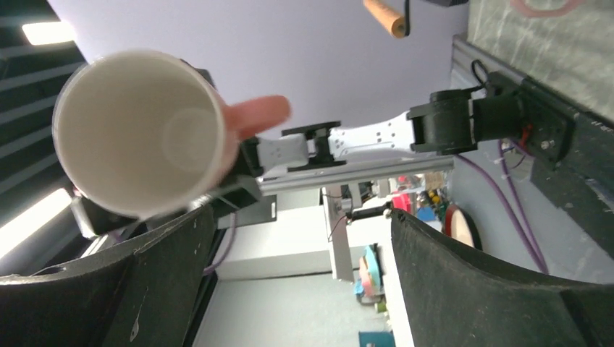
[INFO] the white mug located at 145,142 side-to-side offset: left 107 millimetres
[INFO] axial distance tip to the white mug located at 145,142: 68 millimetres
